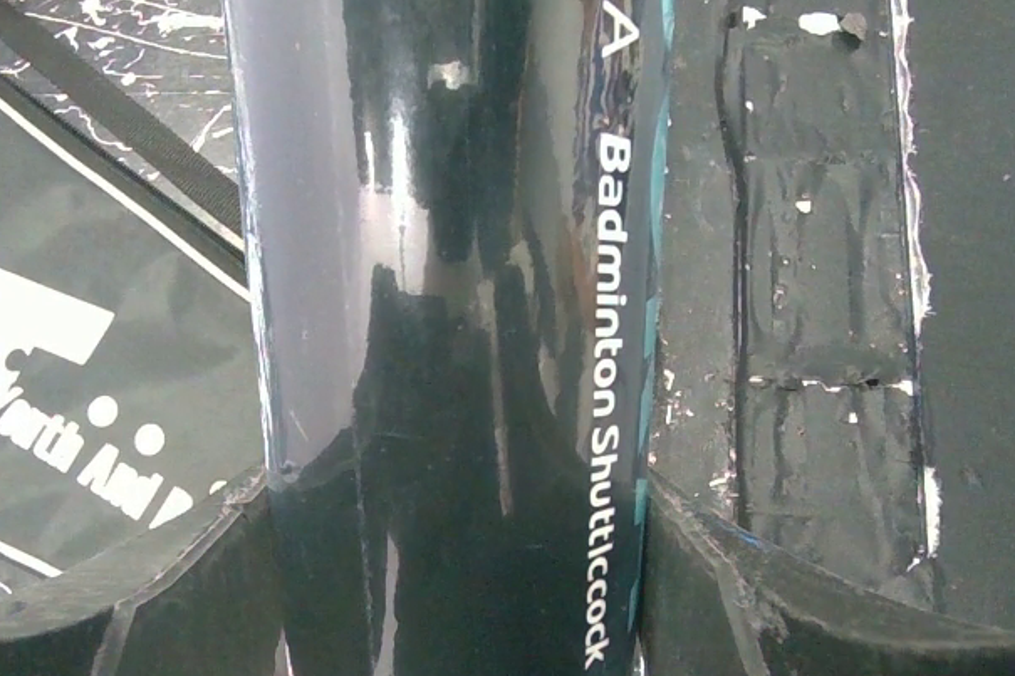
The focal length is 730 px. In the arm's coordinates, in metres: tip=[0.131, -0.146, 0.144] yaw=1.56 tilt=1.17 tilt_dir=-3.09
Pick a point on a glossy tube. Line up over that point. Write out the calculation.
Glossy tube: at (452, 104)
Going straight down, the gripper lands at: (460, 479)
Gap right in the image ≈ 0.010 m
Gap up in the image ≈ 0.032 m
Image right, in the arm's axes = (cos(yaw), sin(yaw)) = (cos(1.56), sin(1.56)) = (0.011, 1.000)
Image up, in the arm's axes = (-sin(yaw), cos(yaw)) = (-1.000, 0.011)
Move = gap right × image right + gap up × image up = 0.010 × (0.011, 1.000) + 0.032 × (-1.000, 0.011) = (-0.032, 0.010) m
New position = tip + move = (0.131, -0.146) + (-0.032, 0.010) = (0.099, -0.136) m
Distance to move = √((-0.032)² + 0.010²) = 0.034 m
Already lined up (within 0.02 m)? 0.034 ≥ 0.02, so no
